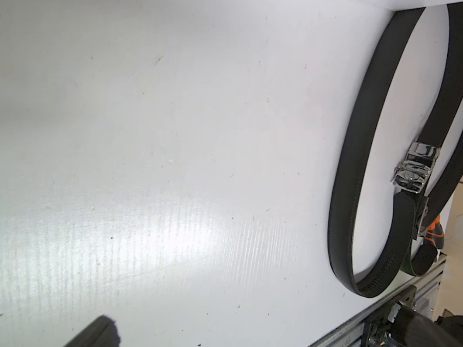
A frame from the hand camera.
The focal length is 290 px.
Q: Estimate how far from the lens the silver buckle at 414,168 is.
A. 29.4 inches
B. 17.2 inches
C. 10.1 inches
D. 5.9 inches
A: B
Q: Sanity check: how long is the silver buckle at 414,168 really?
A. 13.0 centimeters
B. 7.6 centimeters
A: B
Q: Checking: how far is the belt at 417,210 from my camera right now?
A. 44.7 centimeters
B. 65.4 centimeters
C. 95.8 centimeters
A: A
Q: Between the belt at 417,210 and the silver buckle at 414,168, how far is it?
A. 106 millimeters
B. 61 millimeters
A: B
